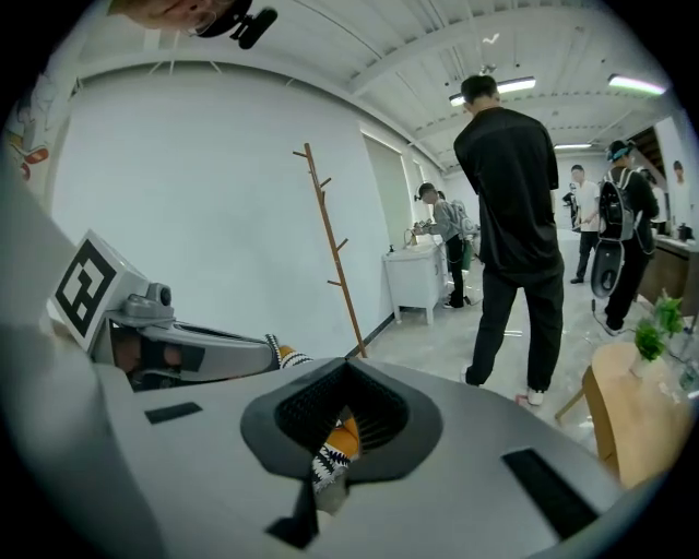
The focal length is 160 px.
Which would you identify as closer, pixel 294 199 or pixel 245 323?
pixel 245 323

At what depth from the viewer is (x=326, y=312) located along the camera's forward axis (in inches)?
51.88

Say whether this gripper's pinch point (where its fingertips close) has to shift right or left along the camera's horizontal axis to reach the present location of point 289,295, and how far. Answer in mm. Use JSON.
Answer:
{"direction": "left", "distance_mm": 402}

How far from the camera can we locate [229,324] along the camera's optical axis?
0.82 meters

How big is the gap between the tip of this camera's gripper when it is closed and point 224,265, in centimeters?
99.8

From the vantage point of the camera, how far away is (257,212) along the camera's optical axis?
940 millimetres

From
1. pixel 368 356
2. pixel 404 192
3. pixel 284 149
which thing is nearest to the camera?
pixel 284 149

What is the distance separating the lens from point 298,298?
1.15 metres

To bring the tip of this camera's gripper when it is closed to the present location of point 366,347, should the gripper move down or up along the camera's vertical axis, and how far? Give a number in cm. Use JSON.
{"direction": "down", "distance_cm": 68.0}

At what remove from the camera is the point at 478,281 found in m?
2.35

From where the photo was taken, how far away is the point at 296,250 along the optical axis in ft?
3.75

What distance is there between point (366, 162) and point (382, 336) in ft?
6.79

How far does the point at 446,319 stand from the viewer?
67.24 inches

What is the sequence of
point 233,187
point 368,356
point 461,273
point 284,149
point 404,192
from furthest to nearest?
1. point 404,192
2. point 461,273
3. point 368,356
4. point 284,149
5. point 233,187

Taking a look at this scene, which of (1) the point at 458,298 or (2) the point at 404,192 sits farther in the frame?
(2) the point at 404,192

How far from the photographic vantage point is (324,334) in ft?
4.28

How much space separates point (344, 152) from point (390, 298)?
5.799 feet

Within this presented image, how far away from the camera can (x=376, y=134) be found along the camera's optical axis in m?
2.20

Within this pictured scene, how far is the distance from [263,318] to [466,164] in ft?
4.65

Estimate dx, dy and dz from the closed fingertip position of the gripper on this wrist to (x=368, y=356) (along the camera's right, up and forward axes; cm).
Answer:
(19.4, -71.2, 139.4)

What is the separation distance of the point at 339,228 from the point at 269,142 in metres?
0.90

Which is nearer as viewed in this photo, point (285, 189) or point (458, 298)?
point (285, 189)

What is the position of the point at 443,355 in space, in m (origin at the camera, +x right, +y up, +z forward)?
(0.809, -0.667, 1.224)

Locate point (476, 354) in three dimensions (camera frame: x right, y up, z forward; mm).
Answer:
(748, -452, 777)

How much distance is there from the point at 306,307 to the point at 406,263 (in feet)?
3.83

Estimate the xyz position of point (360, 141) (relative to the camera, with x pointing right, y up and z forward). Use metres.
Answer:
(0.146, 1.694, 1.712)

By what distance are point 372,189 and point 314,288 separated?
4.587 ft
